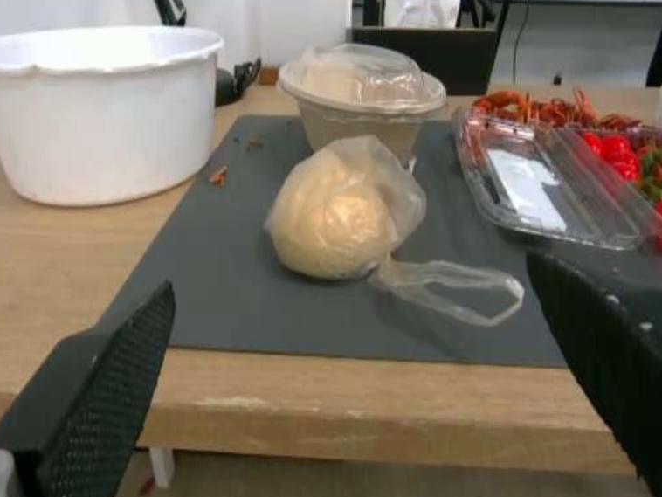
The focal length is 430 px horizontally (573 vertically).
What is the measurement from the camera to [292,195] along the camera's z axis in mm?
263

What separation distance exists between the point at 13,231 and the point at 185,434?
0.229 metres

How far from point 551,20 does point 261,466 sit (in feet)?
8.536

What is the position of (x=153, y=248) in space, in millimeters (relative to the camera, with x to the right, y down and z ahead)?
(-131, 0, 306)

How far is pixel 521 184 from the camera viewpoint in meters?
0.345

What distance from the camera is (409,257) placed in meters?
0.297

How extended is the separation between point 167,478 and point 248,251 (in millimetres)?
920

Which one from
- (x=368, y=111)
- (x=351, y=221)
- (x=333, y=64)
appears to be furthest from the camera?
(x=333, y=64)

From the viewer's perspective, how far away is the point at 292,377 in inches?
8.43

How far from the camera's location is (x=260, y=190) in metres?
0.383

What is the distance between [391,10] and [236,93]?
0.275 metres

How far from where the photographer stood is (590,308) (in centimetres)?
9.3

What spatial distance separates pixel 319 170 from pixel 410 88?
0.137 m

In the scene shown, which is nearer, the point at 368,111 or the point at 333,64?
the point at 368,111

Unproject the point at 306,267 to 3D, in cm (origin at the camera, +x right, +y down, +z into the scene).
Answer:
(-1.6, 0.9, 26.4)

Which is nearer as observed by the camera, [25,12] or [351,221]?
[351,221]

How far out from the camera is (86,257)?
0.977 feet

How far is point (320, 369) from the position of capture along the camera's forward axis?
0.219 meters

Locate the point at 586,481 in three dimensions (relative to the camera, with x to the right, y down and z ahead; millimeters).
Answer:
(640, 439, 1098)

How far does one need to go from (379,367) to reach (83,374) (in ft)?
0.534

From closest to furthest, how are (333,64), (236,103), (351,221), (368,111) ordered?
(351,221)
(368,111)
(333,64)
(236,103)

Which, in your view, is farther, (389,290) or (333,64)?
(333,64)

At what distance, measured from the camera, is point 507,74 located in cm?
273.5
